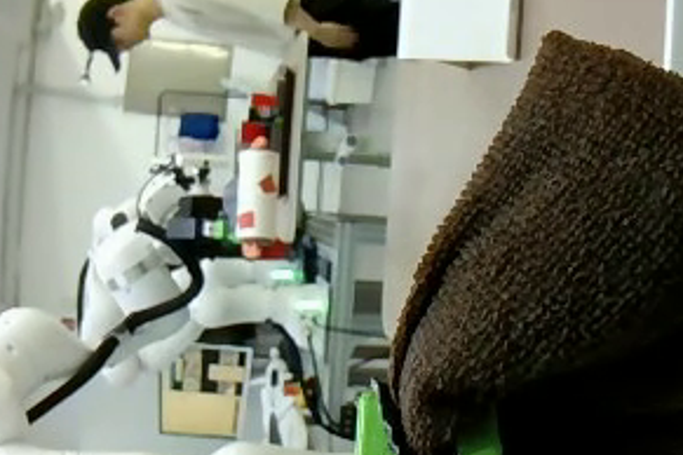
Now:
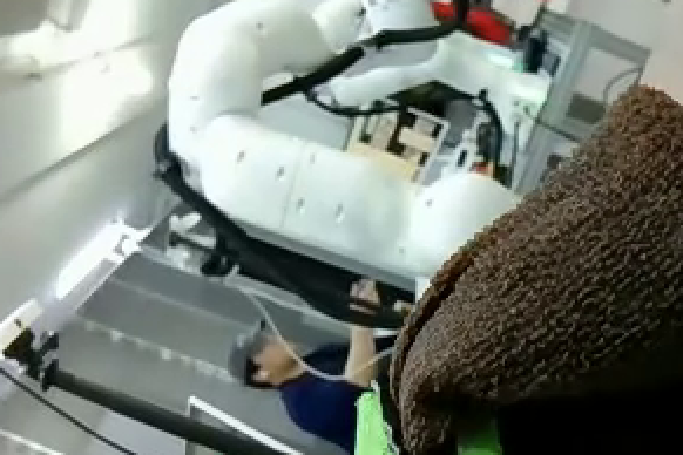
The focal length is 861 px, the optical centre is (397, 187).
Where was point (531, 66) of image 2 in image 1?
[309, 275]
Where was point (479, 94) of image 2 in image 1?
[265, 320]
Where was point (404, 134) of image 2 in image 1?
[213, 371]
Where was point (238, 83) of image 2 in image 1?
[0, 413]
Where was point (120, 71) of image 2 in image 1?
out of view
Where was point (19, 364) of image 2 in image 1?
out of view
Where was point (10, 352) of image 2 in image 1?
out of view
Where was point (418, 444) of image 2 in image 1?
on the gripper
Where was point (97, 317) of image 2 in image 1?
out of view
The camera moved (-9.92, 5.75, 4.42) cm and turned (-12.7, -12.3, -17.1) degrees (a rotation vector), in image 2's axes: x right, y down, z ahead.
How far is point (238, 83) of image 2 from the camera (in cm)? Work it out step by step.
In image 1: (0, 413)
Lens distortion: too large to triangulate
Depth ≈ 100.6 cm
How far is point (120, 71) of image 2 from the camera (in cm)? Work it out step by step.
In image 1: out of view, so can't triangulate
Depth ≈ 429.0 cm
